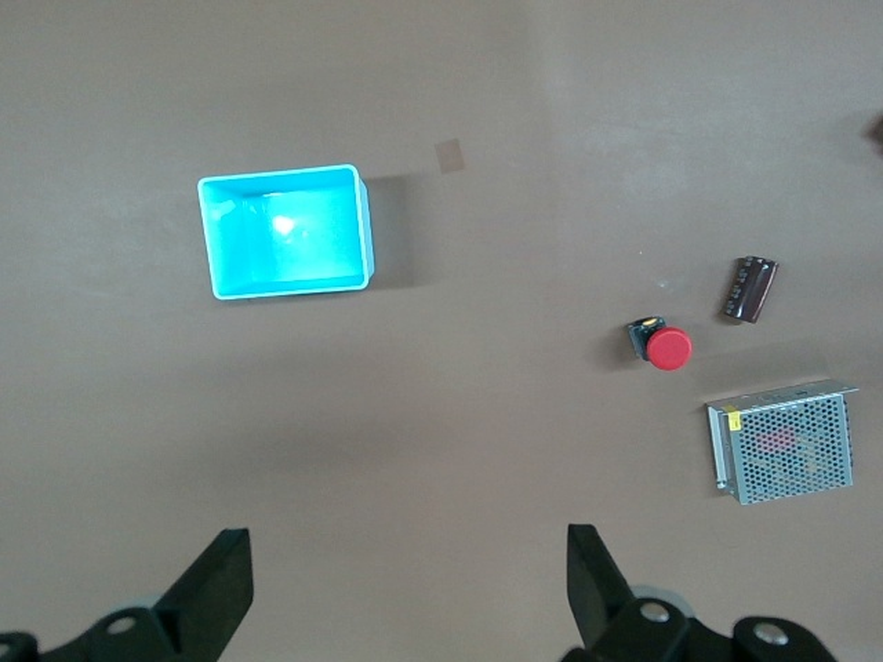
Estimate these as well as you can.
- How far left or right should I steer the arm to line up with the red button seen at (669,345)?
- 20.7 cm right to line up with the red button seen at (669,345).
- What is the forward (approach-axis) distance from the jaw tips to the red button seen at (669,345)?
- About 30.8 cm, forward only.
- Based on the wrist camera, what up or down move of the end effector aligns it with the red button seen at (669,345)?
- You need 2.8 cm up.
